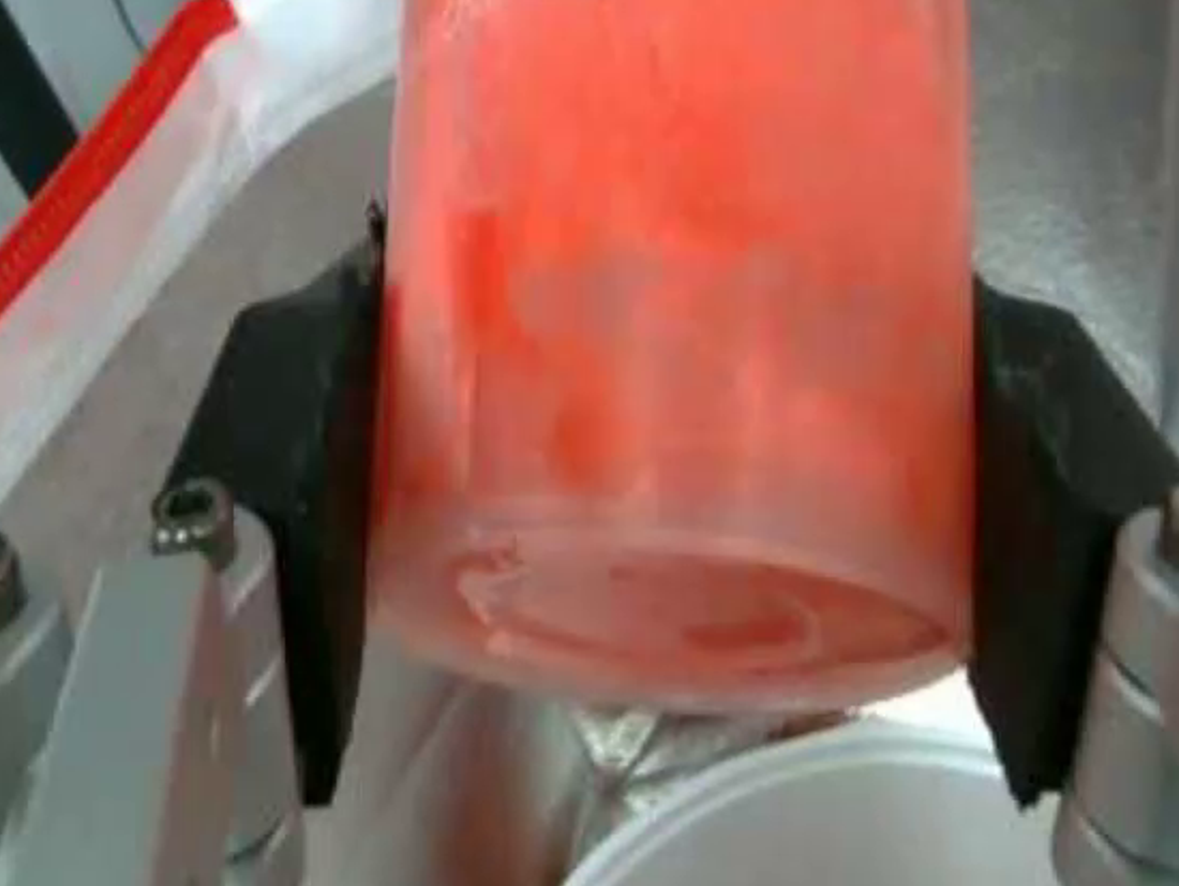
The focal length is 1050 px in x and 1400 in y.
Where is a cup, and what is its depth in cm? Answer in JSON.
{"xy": [684, 155], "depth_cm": 8.9}
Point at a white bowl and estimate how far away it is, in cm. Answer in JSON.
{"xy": [800, 859], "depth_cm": 28.5}
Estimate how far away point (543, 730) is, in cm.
36.1
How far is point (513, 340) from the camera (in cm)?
9.0
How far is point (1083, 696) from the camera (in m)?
0.09
